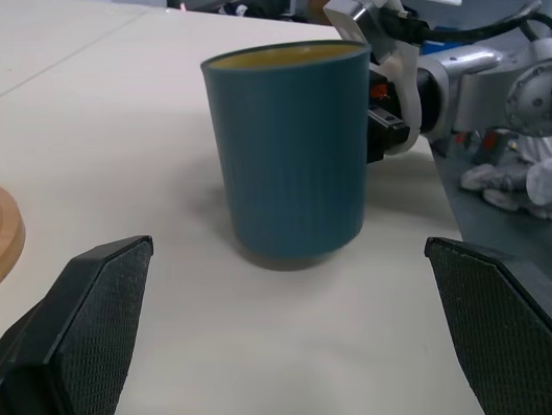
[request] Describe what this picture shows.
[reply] Two black gripper fingers face a dark teal cup with a yellow inside over a white table, with another robot arm right beside the cup and part of a round wooden object at the left edge.
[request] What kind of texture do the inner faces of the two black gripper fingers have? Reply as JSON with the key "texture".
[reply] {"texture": "fine grid-like ridges"}
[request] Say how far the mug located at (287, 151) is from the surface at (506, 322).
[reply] roughly 12.5 cm
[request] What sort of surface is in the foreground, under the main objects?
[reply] A white tabletop
